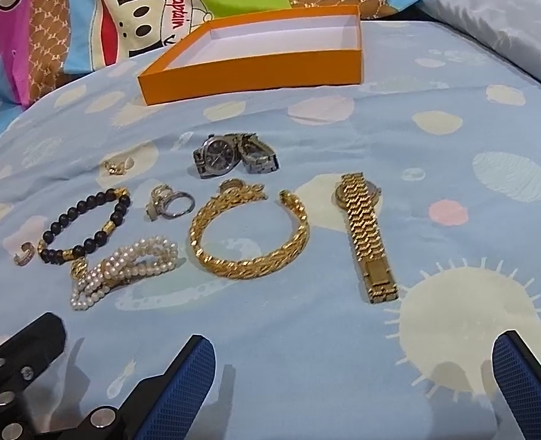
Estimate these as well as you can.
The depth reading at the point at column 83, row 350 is 15 centimeters.
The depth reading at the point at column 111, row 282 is 17 centimeters.
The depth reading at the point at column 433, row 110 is 24 centimeters.
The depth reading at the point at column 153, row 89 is 33 centimeters.
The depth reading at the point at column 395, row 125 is 23 centimeters.
